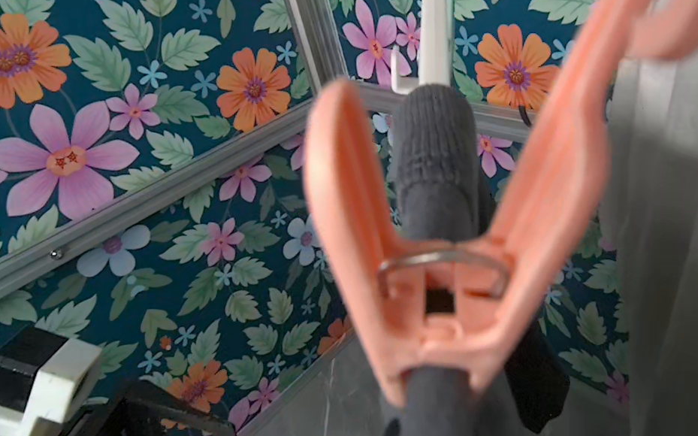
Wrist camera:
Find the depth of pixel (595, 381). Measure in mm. 722 mm
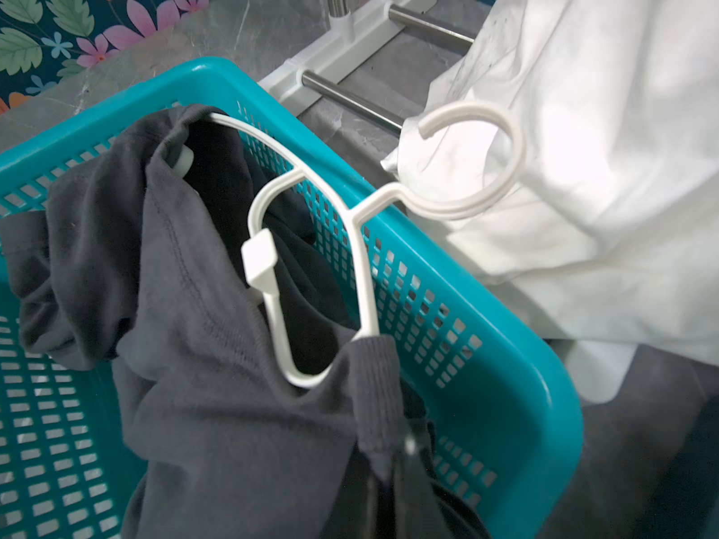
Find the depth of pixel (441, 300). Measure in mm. 152 mm
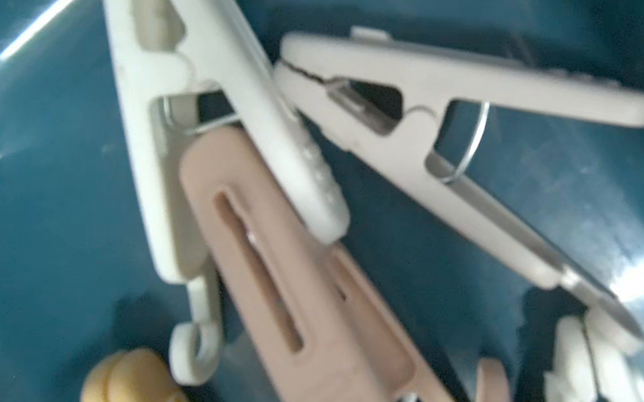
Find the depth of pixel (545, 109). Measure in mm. 59 mm
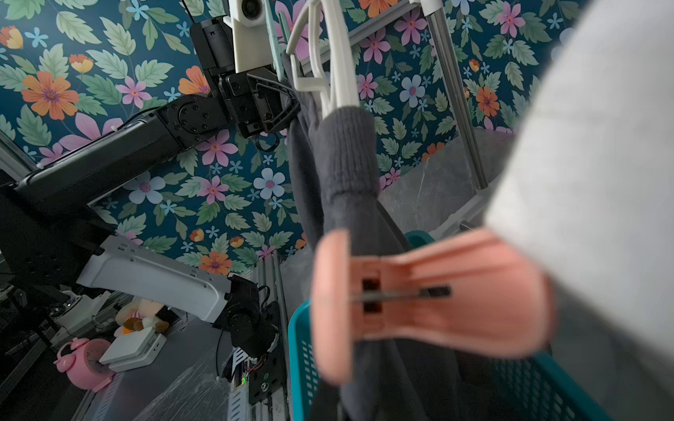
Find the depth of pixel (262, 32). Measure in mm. 282 mm
